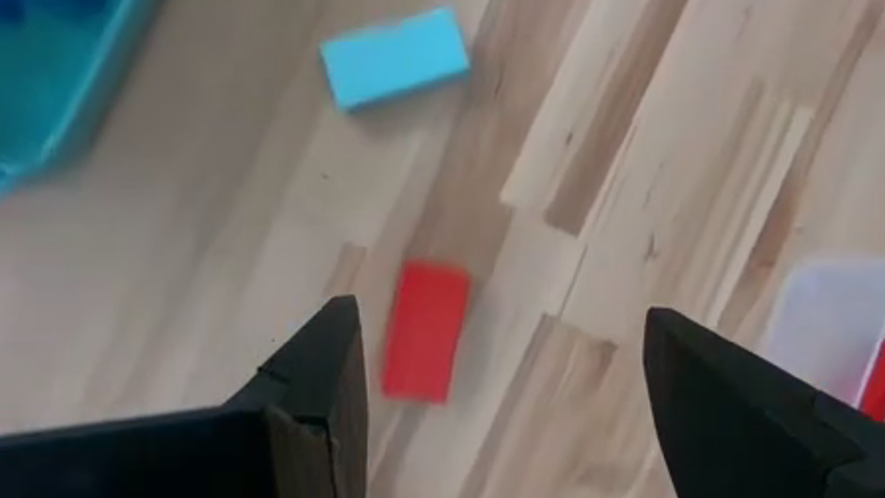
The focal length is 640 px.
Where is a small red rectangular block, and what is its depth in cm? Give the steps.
Location: (427, 315)
Opposite edges: (410, 398), (438, 265)
Apparent span = sqrt((438 - 410)^2 + (398 - 265)^2) = 136 px
True span: about 6.3 cm
Distance = focal length * true span / apparent span = 640 * 6.3 / 136 = 29.6 cm
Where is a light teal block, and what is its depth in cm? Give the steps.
Location: (388, 58)
Opposite edges: (328, 78), (463, 36)
Apparent span = sqrt((463 - 328)^2 + (78 - 36)^2) = 141 px
True span: about 6.3 cm
Distance = focal length * true span / apparent span = 640 * 6.3 / 141 = 28.6 cm
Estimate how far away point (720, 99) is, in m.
0.325
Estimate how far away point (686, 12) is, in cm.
31.9
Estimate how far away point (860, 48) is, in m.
0.337
